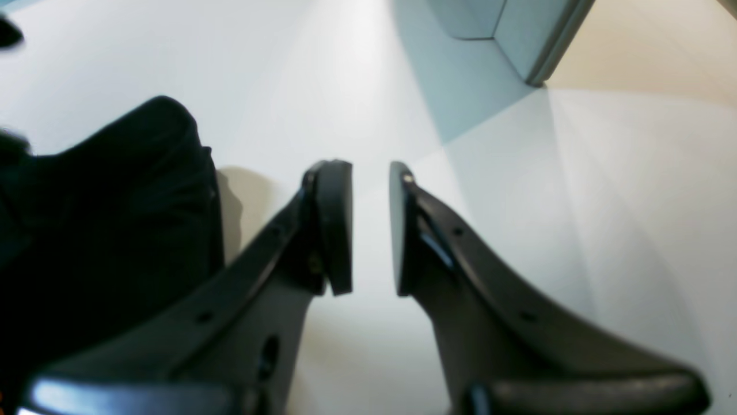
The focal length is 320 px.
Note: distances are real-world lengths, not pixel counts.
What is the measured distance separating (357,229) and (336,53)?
250 mm

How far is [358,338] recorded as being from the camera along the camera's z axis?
0.200 m

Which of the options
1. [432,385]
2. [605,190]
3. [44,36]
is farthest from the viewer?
[44,36]

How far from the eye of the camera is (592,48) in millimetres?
437

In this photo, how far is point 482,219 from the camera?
0.859ft

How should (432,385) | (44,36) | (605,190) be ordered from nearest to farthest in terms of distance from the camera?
(432,385) → (605,190) → (44,36)

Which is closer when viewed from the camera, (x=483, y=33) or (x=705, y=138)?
(x=705, y=138)

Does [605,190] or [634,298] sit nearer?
[634,298]

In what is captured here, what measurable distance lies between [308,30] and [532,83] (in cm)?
28.7

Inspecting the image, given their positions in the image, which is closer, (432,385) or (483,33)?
(432,385)

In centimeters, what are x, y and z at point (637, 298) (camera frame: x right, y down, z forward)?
(19.9, 6.7, 23.2)

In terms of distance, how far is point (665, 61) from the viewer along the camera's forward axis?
1.417 feet

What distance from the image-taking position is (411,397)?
183 millimetres

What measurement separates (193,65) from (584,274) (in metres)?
0.434

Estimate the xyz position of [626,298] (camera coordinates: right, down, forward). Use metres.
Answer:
(0.190, 0.067, 0.231)

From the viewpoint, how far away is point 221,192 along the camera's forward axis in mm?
249

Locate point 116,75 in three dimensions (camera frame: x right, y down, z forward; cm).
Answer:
(-27.0, -14.2, 33.3)

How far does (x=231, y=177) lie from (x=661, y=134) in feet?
1.473

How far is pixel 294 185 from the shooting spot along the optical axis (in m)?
0.266

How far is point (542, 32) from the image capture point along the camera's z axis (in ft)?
1.105

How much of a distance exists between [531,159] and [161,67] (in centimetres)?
40.5

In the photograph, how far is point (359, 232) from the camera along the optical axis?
0.804 ft

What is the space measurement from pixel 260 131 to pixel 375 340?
0.710 ft
